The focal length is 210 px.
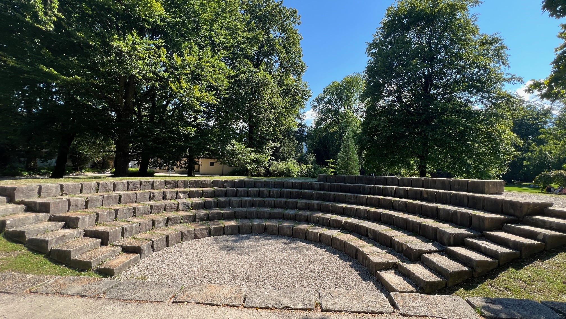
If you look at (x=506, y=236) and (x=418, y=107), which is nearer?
(x=506, y=236)

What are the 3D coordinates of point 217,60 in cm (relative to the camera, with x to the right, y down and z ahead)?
(-377, -567, 1220)

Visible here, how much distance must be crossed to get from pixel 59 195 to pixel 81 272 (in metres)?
2.42

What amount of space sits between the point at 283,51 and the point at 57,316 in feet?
70.3

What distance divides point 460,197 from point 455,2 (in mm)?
14382

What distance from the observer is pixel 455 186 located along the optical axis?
546cm

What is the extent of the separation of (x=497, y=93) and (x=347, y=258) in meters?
14.3

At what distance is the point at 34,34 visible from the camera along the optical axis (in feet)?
28.9

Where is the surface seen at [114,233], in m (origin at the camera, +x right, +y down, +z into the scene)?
(-3.28, 1.43, 4.14)

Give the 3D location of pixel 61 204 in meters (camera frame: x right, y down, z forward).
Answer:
(-4.40, 0.90, 4.23)

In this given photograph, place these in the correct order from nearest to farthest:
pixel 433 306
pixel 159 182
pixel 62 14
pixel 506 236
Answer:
pixel 433 306, pixel 506 236, pixel 159 182, pixel 62 14

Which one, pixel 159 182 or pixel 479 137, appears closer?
pixel 159 182

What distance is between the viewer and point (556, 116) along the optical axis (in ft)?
70.5

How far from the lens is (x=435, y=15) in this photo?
12695 mm

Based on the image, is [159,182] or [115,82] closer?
[159,182]

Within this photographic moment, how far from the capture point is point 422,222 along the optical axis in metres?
4.20

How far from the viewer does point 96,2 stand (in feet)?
29.9

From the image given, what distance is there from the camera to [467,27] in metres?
12.5

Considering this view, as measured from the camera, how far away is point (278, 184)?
27.5 ft

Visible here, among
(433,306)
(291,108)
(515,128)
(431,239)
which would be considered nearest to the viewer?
(433,306)

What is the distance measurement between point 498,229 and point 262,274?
13.1 feet

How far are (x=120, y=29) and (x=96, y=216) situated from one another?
11136 mm

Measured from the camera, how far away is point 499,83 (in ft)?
39.5
